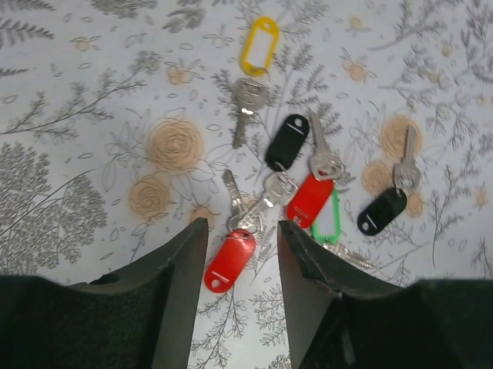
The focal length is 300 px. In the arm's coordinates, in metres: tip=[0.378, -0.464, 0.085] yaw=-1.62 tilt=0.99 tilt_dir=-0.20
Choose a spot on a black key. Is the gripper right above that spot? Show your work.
Black key: pixel (390, 203)
Spot straight below the gripper: (221, 223)
Gap right in the image ≈ 0.135 m
Gap up in the image ≈ 0.016 m
Image right, in the arm's axes = (cos(yaw), sin(yaw)) = (cos(-1.62), sin(-1.62)) = (-0.049, -0.999)
Image up, in the arm's axes = (-sin(yaw), cos(yaw)) = (0.999, -0.049)
Move = gap right × image right + gap up × image up = 0.135 × (-0.049, -0.999) + 0.016 × (0.999, -0.049) = (0.009, -0.136) m
Goal = tip + move = (0.378, -0.464) + (0.009, -0.136) = (0.387, -0.600) m
Length of the move = √(0.009² + (-0.136)²) = 0.136 m
Lined up (within 0.02 m)? 0.136 ≥ 0.02, so no
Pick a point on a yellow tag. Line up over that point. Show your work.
Yellow tag: pixel (259, 48)
Spot straight below the gripper: (221, 223)
Gap right in the image ≈ 0.027 m
Gap up in the image ≈ 0.132 m
Image right, in the arm's axes = (cos(yaw), sin(yaw)) = (cos(-1.62), sin(-1.62)) = (-0.049, -0.999)
Image up, in the arm's axes = (-sin(yaw), cos(yaw)) = (0.999, -0.049)
Move = gap right × image right + gap up × image up = 0.027 × (-0.049, -0.999) + 0.132 × (0.999, -0.049) = (0.131, -0.033) m
Goal = tip + move = (0.378, -0.464) + (0.131, -0.033) = (0.509, -0.497) m
Length of the move = √(0.131² + (-0.033)²) = 0.135 m
Lined up before moving (within 0.02 m)? 0.135 ≥ 0.02, so no
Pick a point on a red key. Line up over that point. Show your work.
Red key: pixel (233, 257)
Spot straight below the gripper: (221, 223)
Gap right in the image ≈ 0.009 m
Gap up in the image ≈ -0.024 m
Image right, in the arm's axes = (cos(yaw), sin(yaw)) = (cos(-1.62), sin(-1.62)) = (-0.049, -0.999)
Image up, in the arm's axes = (-sin(yaw), cos(yaw)) = (0.999, -0.049)
Move = gap right × image right + gap up × image up = 0.009 × (-0.049, -0.999) + (-0.024) × (0.999, -0.049) = (-0.024, -0.008) m
Goal = tip + move = (0.378, -0.464) + (-0.024, -0.008) = (0.354, -0.472) m
Length of the move = √((-0.024)² + (-0.008)²) = 0.025 m
Lined up before moving (within 0.02 m)? 0.025 ≥ 0.02, so no
